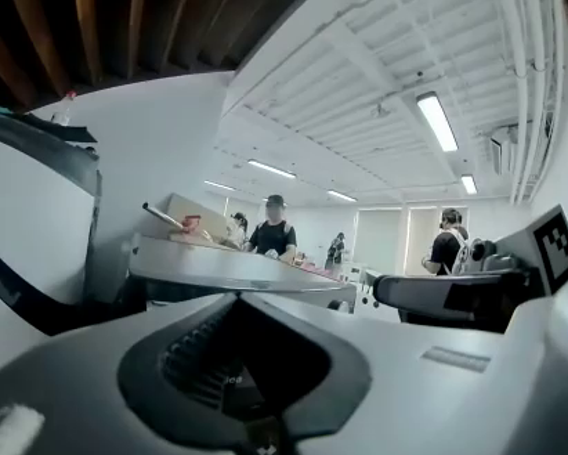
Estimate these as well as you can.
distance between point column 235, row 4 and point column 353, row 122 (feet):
7.6
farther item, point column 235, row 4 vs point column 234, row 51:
point column 234, row 51
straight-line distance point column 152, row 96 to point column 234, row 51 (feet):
3.0
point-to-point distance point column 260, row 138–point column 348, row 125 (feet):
5.1
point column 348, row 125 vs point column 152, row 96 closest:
point column 152, row 96
